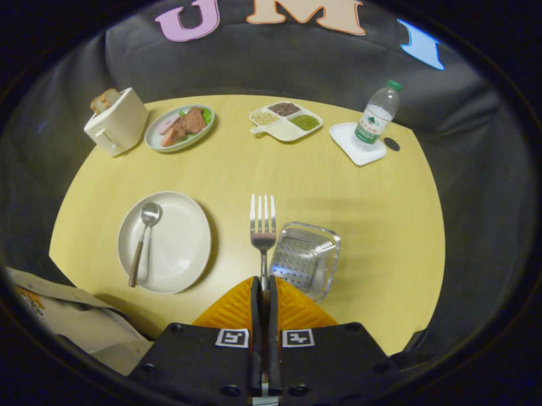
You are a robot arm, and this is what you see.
### From the camera, how far is the spot at pixel 417,266 (mm)? A rough figure will do.
277mm

### Give a pixel on a pale round plate, and its distance along the optical axis in mm.
179,248, 300mm

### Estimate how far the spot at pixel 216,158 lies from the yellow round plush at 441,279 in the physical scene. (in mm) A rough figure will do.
no yellow round plush in this image

